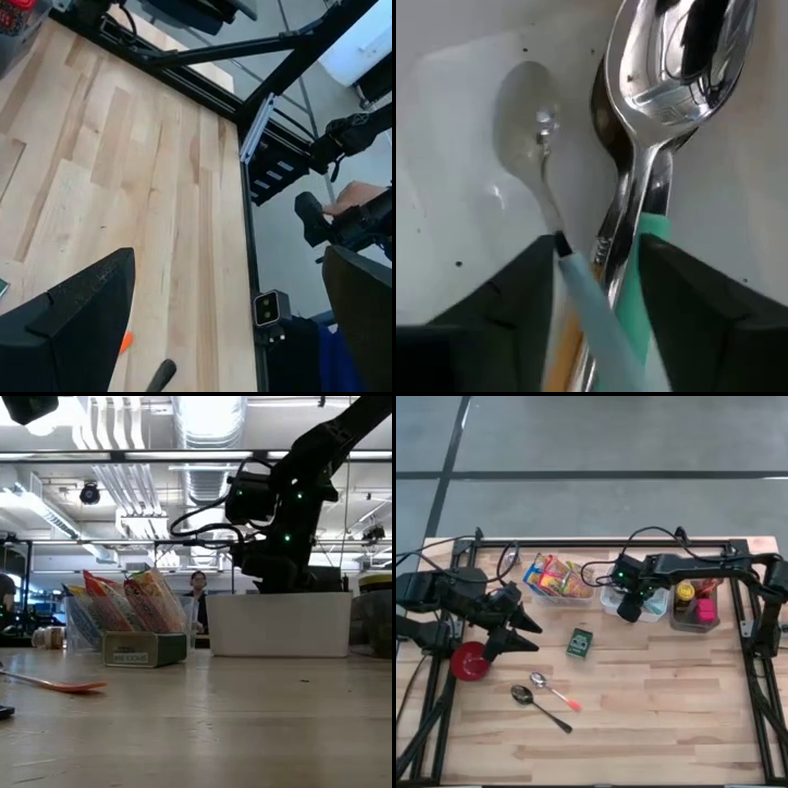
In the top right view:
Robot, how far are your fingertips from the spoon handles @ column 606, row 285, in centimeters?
1.0
